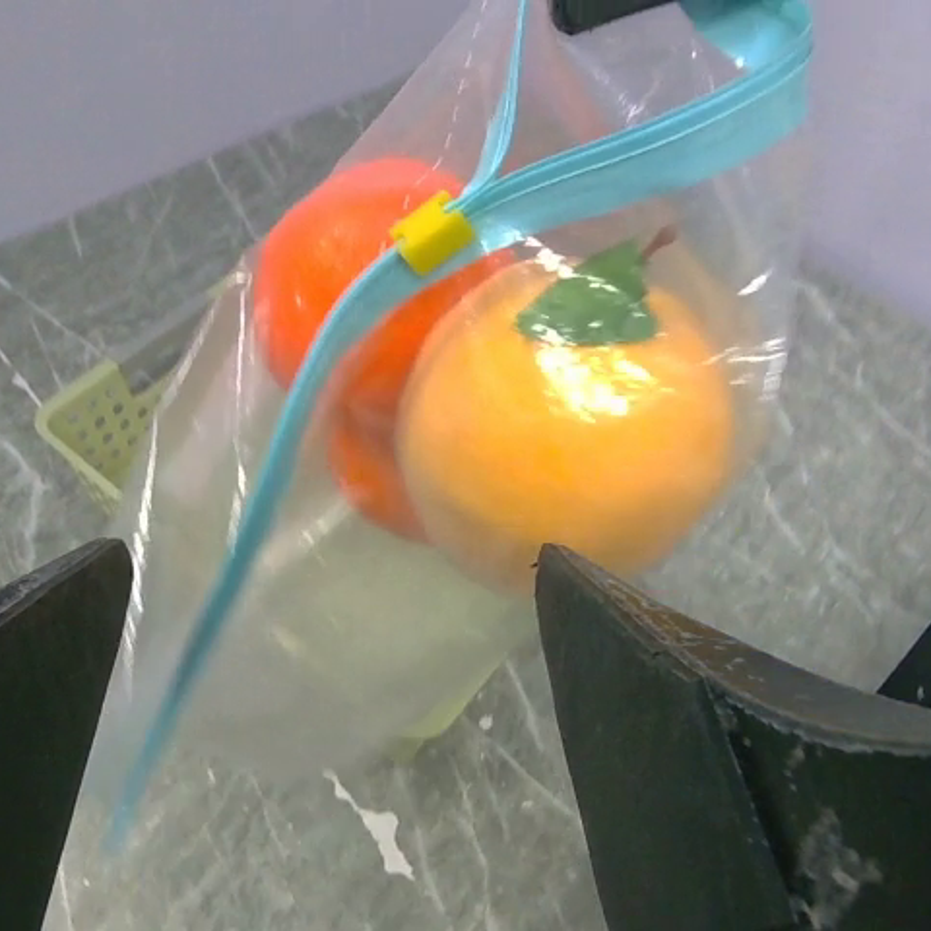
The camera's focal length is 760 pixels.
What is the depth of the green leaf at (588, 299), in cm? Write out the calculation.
True span: about 2.9 cm
Opposite edges: (520, 313), (644, 289)
Span in the image = sqrt((644 - 520)^2 + (313 - 289)^2) = 126 px
Depth = focal length * true span / span in the image = 760 * 2.9 / 126 = 17.5 cm
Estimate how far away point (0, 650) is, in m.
0.102
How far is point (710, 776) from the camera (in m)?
0.081
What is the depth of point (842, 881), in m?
0.060
